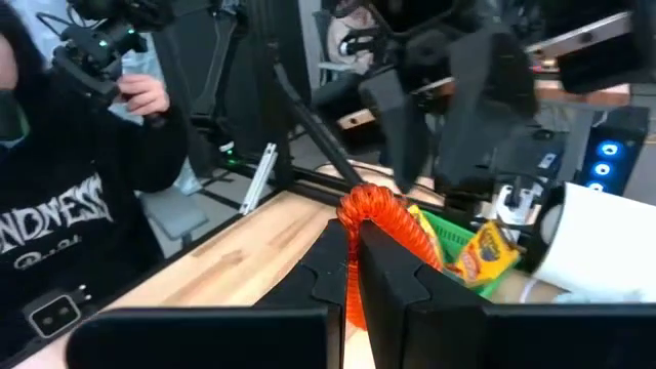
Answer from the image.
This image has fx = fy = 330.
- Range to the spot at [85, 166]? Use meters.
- 0.631 m
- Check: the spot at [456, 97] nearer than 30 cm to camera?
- yes
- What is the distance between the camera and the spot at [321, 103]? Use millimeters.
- 239 mm
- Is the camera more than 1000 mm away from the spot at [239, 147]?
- no
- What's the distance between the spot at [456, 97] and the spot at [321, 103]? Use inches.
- 4.0 in
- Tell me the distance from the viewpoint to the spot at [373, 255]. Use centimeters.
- 8.1 cm
